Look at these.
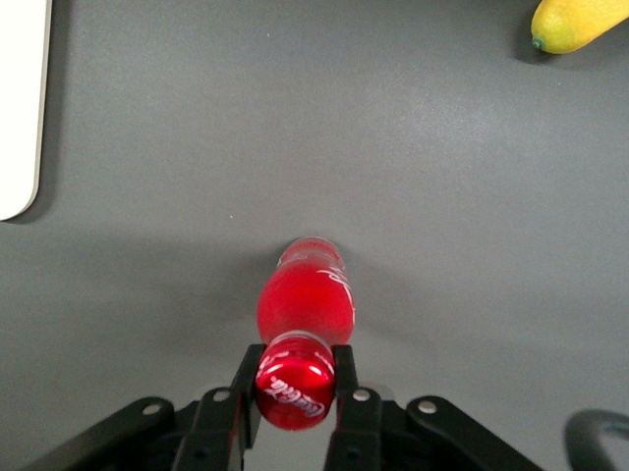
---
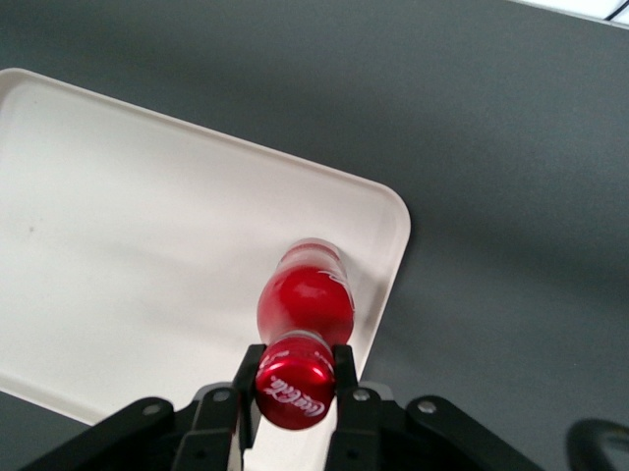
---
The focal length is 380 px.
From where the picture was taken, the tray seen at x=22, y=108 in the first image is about 28.8 cm away.
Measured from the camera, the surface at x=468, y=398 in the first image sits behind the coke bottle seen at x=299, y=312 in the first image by 16.3 cm.
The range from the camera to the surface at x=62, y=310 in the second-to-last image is 31.5 cm.
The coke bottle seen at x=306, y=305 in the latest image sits 17.5 cm from the camera.
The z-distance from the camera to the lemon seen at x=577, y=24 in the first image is 25.4 cm.
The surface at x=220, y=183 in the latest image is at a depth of 31.7 cm.
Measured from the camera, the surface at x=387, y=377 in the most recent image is 31.0 cm away.
